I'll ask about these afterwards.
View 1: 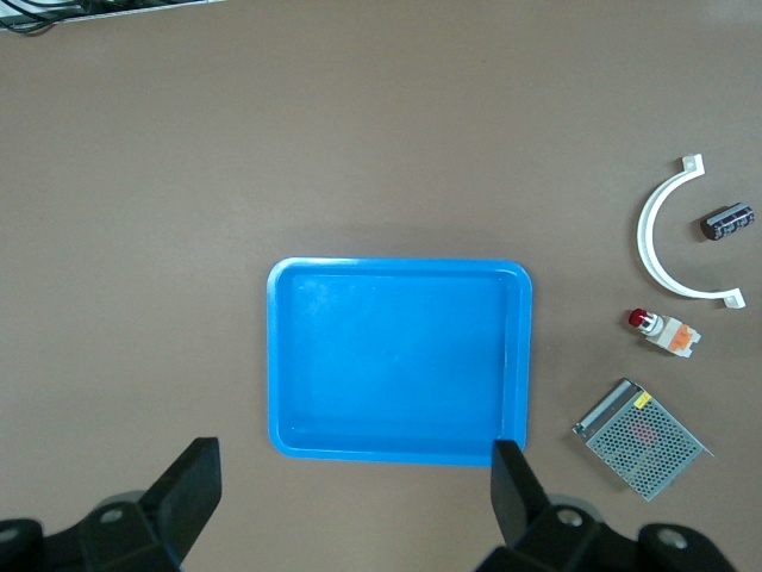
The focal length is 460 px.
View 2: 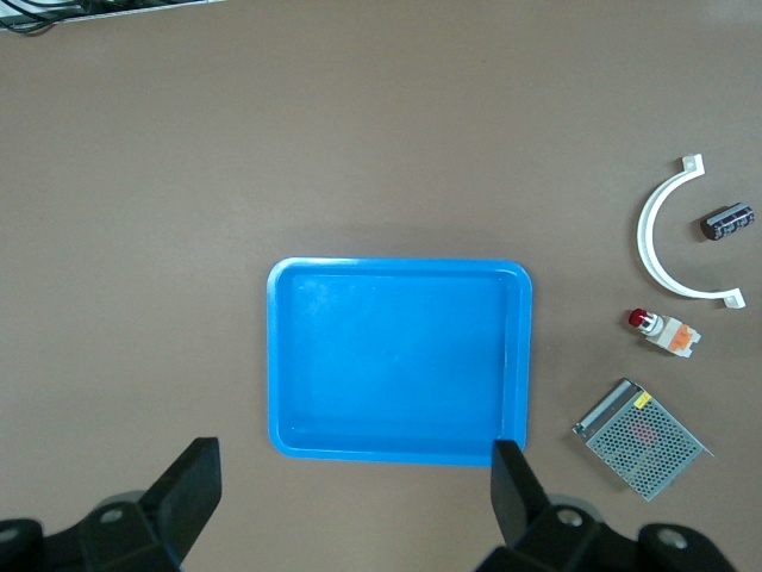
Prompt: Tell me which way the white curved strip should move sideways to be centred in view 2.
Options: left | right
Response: left

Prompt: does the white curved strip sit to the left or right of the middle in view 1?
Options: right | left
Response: right

